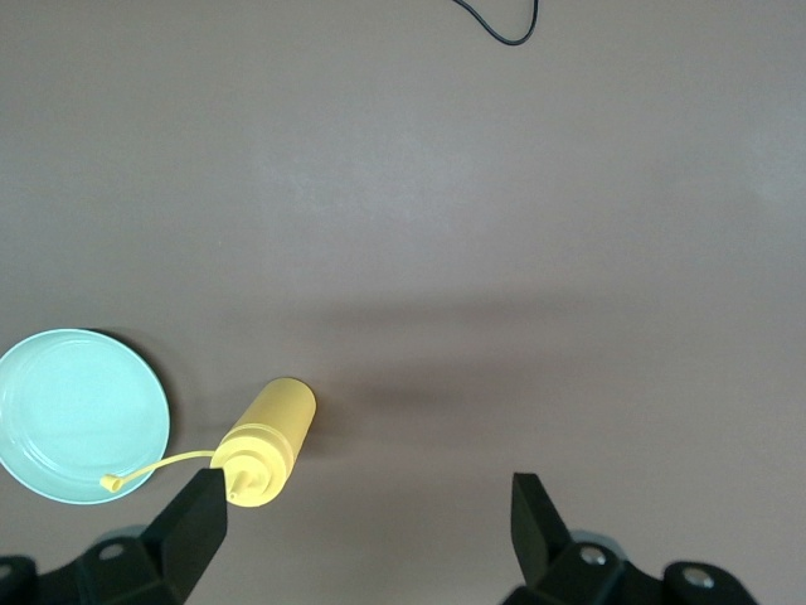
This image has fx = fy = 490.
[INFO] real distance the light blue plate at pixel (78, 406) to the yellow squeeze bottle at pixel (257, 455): 11 inches
